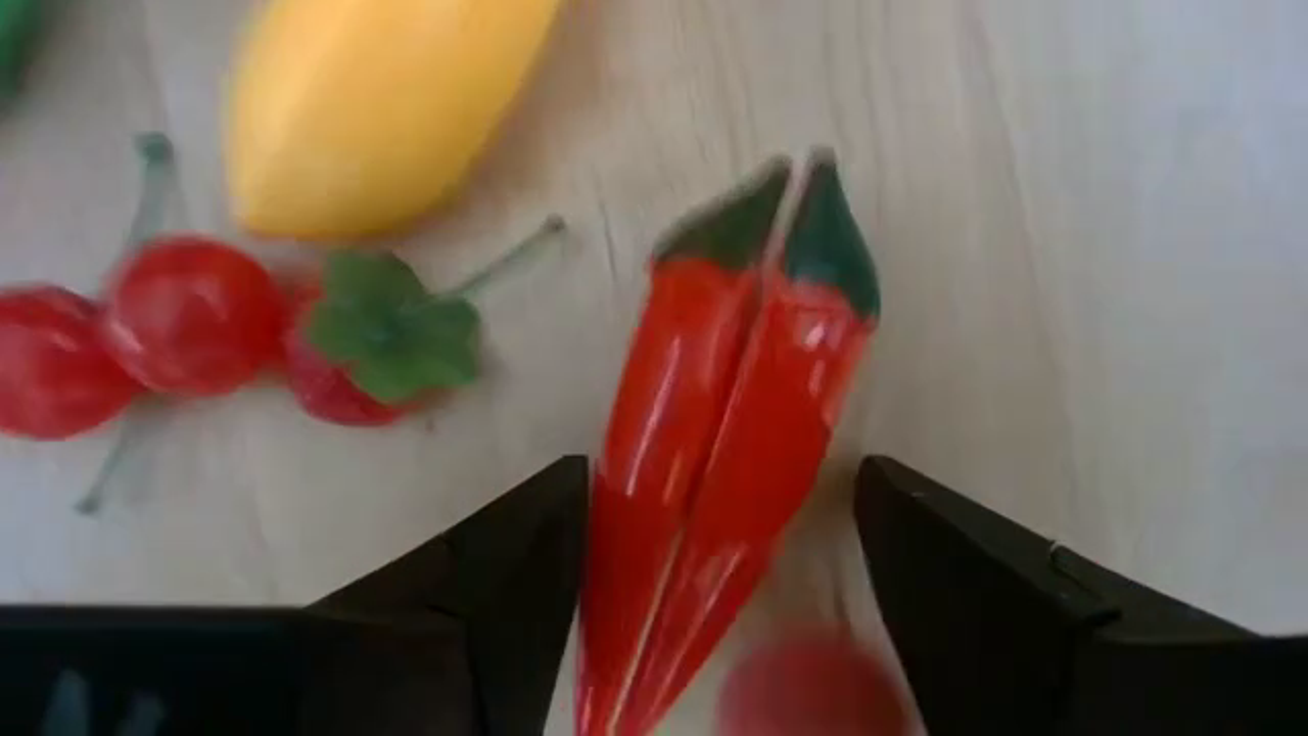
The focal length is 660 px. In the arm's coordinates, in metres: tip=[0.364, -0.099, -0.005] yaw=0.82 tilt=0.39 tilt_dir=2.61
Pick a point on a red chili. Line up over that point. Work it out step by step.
Red chili: at (728, 442)
Where the gripper would land: (721, 490)
Gap right in the picture ≈ 0.001 m
Gap up in the picture ≈ 0.011 m
Picture right, in the arm's axes = (cos(yaw), sin(yaw)) = (cos(0.82), sin(0.82)) = (0.682, 0.731)
Picture up, in the arm's axes = (-sin(yaw), cos(yaw)) = (-0.731, 0.682)
Move = gap right × picture right + gap up × picture up = 0.001 × (0.682, 0.731) + 0.011 × (-0.731, 0.682) = (-0.007, 0.008) m
Target = tip + move = (0.364, -0.099) + (-0.007, 0.008) = (0.357, -0.091) m
Distance to move = √((-0.007)² + 0.008²) = 0.011 m
Lined up to begin with (within 0.02 m)? 0.011 < 0.02, so yes
